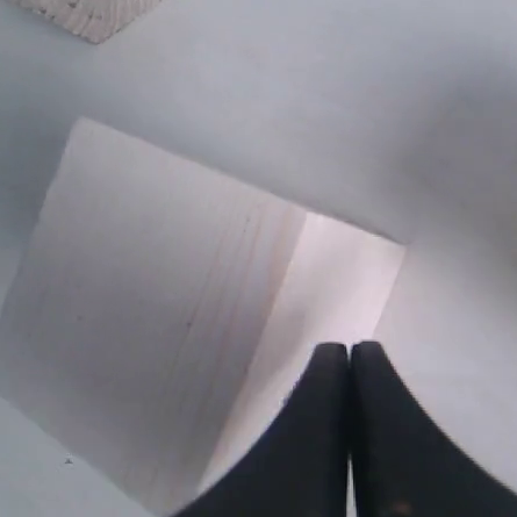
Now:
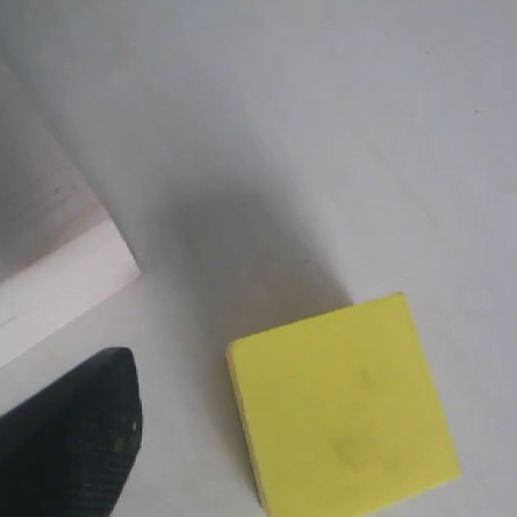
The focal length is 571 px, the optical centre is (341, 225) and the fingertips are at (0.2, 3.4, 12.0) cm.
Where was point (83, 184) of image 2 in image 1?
[267, 197]
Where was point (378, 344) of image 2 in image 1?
out of view
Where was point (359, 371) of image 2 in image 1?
out of view
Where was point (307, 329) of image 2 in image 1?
out of view
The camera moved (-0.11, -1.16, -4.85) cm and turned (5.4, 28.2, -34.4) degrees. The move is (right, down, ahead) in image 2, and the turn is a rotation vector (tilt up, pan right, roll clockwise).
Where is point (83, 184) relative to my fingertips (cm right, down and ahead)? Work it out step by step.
Same point in image 1: (267, 197)
Lens distortion: small
Without the rotation = (267, 197) rotated by (-5.4, -28.2, 34.4) degrees = (-25, 110)
Shift in x = -25 − 83 = -108 px
Pixels from centre = -25 − 341 = -366 px
Depth = (focal length × move right − pixels from centre × move ahead) / shift = (571 × (-0.11) − (-366) × (-4.85)) / (-108) = (-62.81 − 1775.1) / (-108) = -1837.91 / (-108) = 17.0 cm
Right of the camera = (x − centre x) × depth / focal length = (83 − 341) × 17.0 / 571 = -7.7 cm
Down from the camera = (y − centre y) × depth / focal length = (184 − 225) × 17.0 / 571 = -1.2 cm
From the fingertips = (right, down, depth) − fingertips = (-7.7, -1.2, 17.0) − (0.2, 3.4, 12.0) = (-7.9, -4.6, 5.0) cm
Would closing now pinch that exact spot? no
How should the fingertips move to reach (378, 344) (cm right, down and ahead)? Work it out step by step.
Same point in image 1: out of view, so can't triangulate
Depth by eye ≈ 18.5 cm
Right of the camera = (x − centre x) × depth / focal length = (378 − 341) × 18.5 / 571 = 1.2 cm
Down from the camera = (y − centre y) × depth / focal length = (344 − 225) × 18.5 / 571 = 3.9 cm
From the fingertips = (right, down, depth) − fingertips = (1.2, 3.9, 18.5) − (0.2, 3.4, 12.0) = (1.0, 0.5, 6.5) cm
Would closing now pinch that exact spot? no
